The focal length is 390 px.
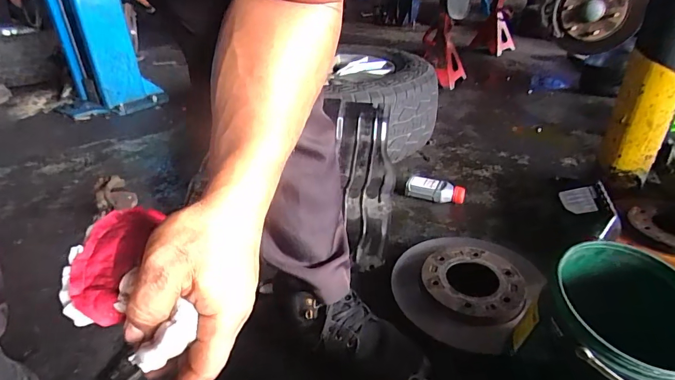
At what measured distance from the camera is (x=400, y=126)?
1.199 meters

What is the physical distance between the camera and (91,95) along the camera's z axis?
183.9 centimetres

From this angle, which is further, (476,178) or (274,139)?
(476,178)

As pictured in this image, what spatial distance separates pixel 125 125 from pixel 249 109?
1.718m

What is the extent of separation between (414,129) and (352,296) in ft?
2.402

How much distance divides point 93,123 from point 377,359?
171.1 centimetres

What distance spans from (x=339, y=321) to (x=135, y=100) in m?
1.672

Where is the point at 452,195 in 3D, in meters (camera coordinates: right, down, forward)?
(0.301, 0.014, 1.030)

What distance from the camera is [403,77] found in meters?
1.157

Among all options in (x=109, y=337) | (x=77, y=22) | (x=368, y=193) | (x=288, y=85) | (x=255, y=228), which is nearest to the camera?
(x=255, y=228)

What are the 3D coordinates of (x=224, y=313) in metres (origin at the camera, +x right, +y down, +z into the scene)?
(-0.073, 0.080, 0.254)

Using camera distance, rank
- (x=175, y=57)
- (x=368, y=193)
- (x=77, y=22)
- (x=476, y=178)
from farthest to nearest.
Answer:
1. (x=175, y=57)
2. (x=77, y=22)
3. (x=476, y=178)
4. (x=368, y=193)

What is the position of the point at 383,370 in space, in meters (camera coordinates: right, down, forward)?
(0.065, 0.254, 0.552)

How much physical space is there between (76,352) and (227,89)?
1.966 ft

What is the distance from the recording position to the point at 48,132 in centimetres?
176.2

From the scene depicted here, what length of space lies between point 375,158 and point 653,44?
727mm

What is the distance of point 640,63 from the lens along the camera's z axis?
975 mm

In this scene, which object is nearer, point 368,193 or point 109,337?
point 109,337

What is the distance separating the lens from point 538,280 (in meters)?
0.729

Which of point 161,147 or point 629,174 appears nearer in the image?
point 629,174

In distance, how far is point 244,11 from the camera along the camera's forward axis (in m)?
0.331

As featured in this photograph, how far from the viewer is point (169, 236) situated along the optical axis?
0.813 feet

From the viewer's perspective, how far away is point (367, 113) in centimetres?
104.3
